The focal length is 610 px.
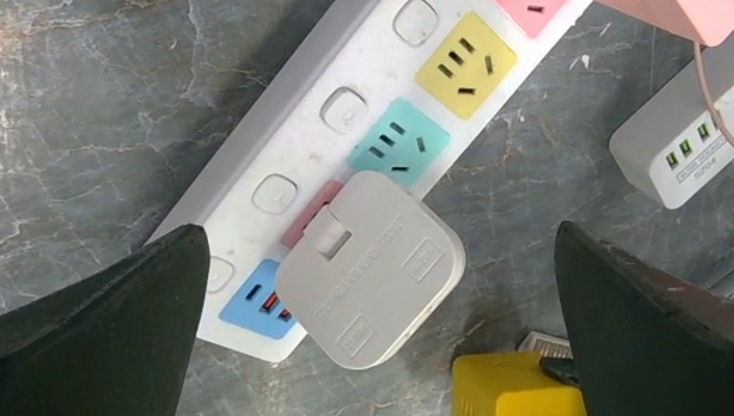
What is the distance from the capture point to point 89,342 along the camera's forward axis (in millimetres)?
91

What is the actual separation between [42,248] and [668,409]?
23.1 cm

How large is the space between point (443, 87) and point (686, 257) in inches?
10.89

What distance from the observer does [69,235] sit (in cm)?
24.5

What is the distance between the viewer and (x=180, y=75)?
0.226 meters

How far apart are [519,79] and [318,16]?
8.5 centimetres

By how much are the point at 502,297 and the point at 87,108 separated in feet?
0.816

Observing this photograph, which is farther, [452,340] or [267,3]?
[452,340]

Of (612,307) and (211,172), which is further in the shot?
(211,172)

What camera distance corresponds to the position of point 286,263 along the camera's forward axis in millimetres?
247

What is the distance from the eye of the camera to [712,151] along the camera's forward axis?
317 mm

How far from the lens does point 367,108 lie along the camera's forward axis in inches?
8.96

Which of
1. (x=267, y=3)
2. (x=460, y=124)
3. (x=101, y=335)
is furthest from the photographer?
(x=460, y=124)

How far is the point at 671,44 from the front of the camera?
307mm

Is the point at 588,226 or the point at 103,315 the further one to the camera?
the point at 588,226

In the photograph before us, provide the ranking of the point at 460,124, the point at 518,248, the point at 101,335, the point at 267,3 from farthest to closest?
the point at 518,248, the point at 460,124, the point at 267,3, the point at 101,335

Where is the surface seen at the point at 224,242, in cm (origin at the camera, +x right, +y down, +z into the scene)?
(-5.5, 1.3, 23.8)

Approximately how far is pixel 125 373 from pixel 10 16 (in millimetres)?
150

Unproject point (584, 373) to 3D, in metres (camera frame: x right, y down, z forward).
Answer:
(0.046, 0.035, 0.129)

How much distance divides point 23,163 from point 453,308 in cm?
23.0

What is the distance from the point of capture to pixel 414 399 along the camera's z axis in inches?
15.22

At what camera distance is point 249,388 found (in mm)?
328

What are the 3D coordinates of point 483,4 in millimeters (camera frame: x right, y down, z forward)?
(43, -76, 221)
